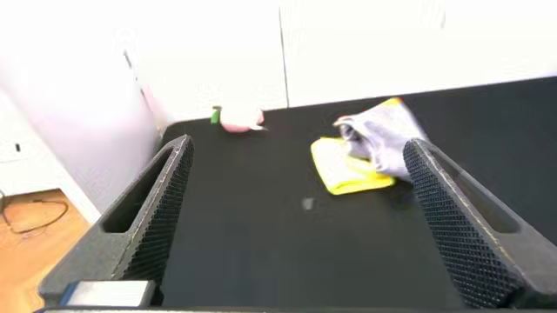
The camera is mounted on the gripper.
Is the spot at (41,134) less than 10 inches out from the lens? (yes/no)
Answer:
no
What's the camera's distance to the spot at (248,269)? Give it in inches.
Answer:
17.7 inches or so.
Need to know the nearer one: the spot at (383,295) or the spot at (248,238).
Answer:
The spot at (383,295), it seems.
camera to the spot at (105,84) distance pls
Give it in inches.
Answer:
I'd estimate 22.9 inches.
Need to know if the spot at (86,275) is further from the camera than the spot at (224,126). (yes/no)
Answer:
no
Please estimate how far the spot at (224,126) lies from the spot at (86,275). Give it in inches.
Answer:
roughly 26.5 inches
